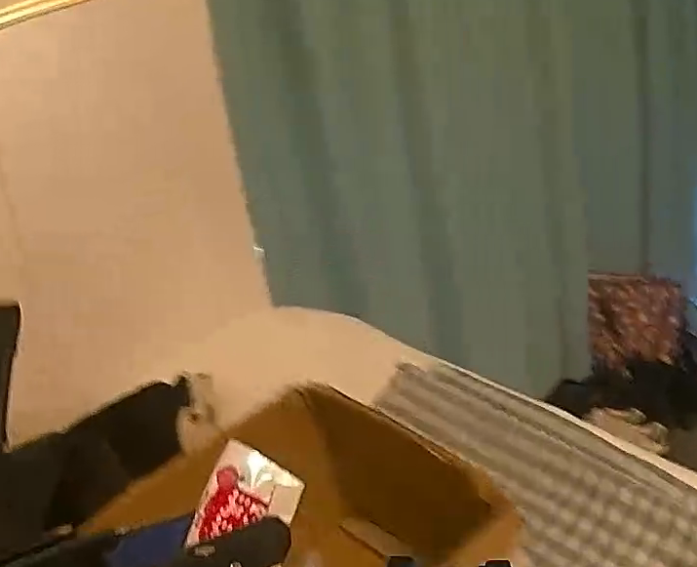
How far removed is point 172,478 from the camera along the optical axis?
0.416m

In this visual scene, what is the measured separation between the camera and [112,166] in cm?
78.2

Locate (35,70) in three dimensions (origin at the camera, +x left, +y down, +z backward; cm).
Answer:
(42.0, -29.6, -68.0)

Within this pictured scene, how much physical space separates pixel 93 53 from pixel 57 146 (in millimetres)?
133

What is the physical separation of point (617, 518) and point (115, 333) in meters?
0.709

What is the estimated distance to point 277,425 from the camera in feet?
1.480

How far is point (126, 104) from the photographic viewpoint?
0.772 metres

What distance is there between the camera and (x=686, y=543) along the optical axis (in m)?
0.385

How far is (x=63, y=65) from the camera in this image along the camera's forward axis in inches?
27.67

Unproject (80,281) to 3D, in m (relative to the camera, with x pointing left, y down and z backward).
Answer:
(0.380, -0.018, -0.787)

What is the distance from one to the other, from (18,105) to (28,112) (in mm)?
19

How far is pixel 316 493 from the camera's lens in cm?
46.2

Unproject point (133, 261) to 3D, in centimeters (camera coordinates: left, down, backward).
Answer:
(31.3, -4.2, -83.1)

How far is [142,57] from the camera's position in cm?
76.6

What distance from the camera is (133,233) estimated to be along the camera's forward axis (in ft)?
2.702
